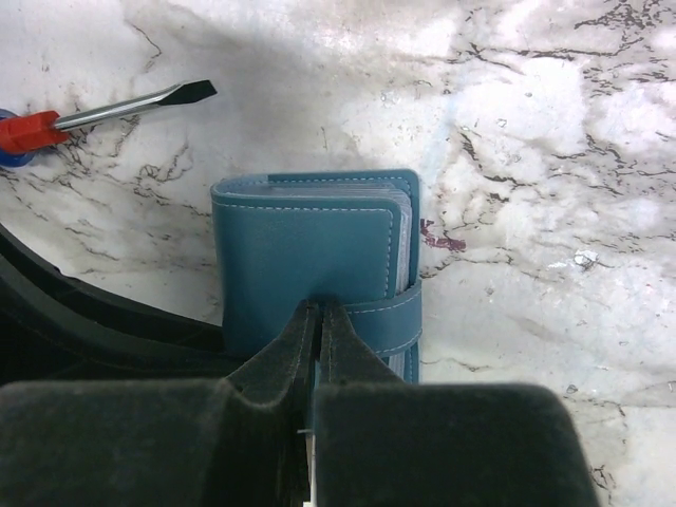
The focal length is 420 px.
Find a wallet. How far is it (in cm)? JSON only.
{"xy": [315, 237], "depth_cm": 13.7}
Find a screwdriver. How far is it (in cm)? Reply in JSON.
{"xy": [24, 134], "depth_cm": 16.0}
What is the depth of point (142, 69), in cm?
16.0
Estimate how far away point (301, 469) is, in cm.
6.7
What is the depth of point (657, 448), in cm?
16.7
